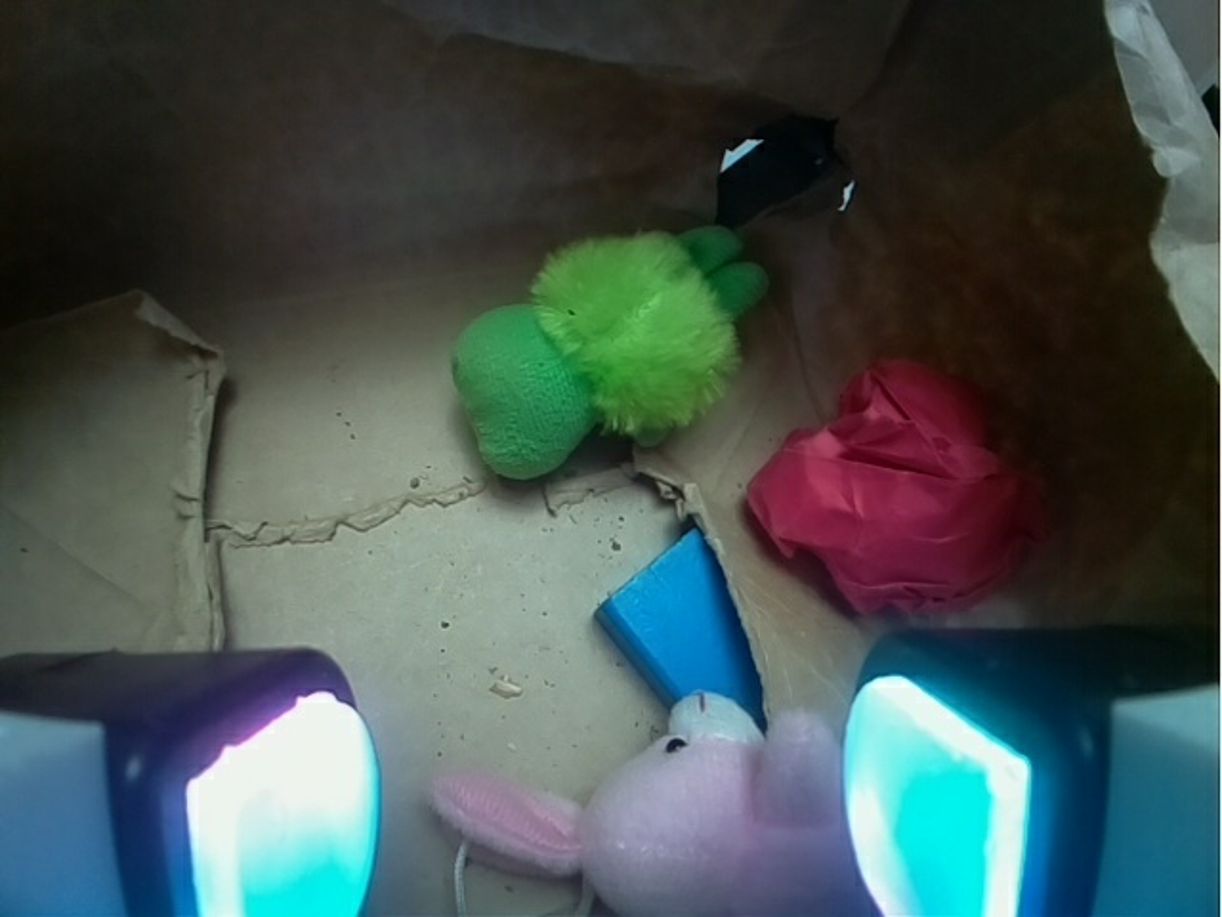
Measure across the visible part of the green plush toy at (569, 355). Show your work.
Physical span ≈ 6.9 cm
Edges: (458, 387), (752, 304)
Span in pixels = sqrt((752 - 458)^2 + (387 - 304)^2) = 305 px
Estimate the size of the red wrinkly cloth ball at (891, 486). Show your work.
Physical span ≈ 4.9 cm
Edges: (833, 422), (988, 593)
Span in pixels = sqrt((988 - 833)^2 + (593 - 422)^2) = 231 px
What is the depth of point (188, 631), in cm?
12.6
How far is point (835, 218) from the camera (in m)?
0.16
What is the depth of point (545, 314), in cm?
13.2
